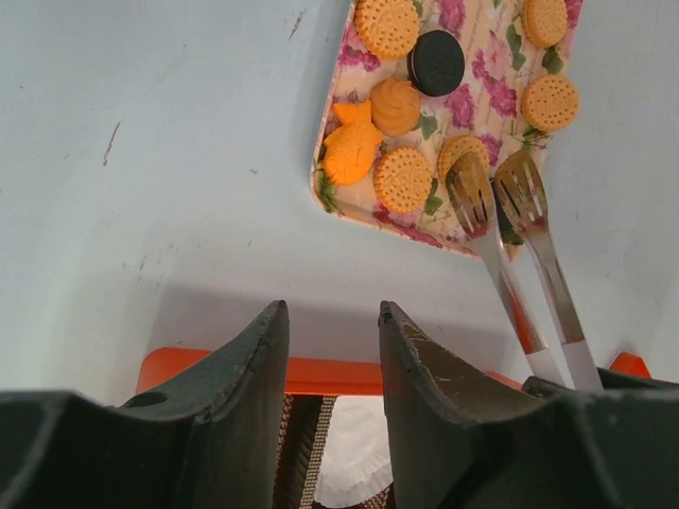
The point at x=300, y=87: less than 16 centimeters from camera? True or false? False.
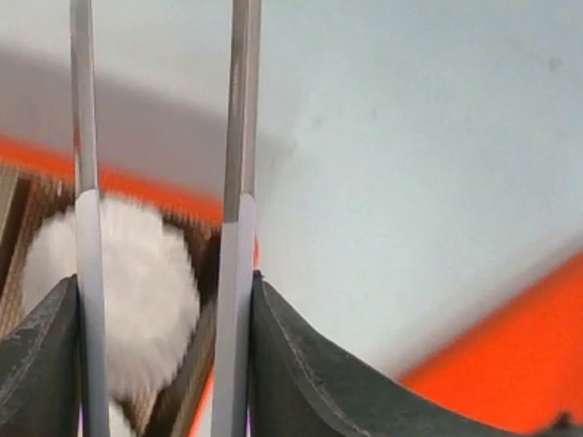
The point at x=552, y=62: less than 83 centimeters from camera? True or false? True.
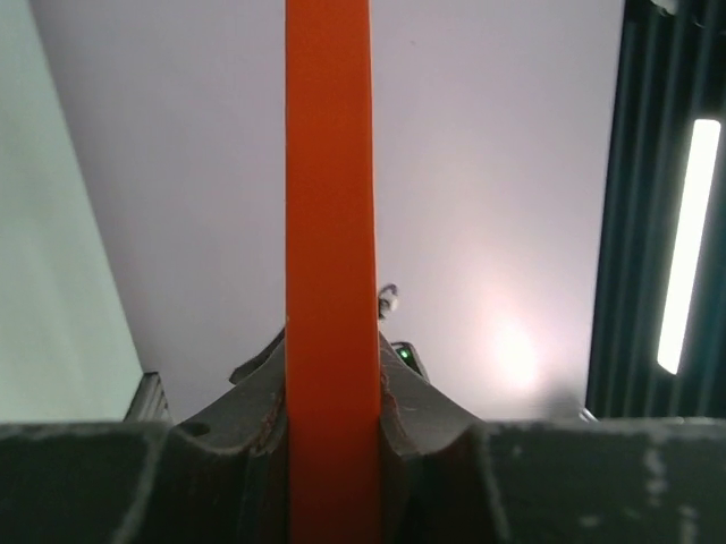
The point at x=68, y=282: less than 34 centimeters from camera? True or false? False.
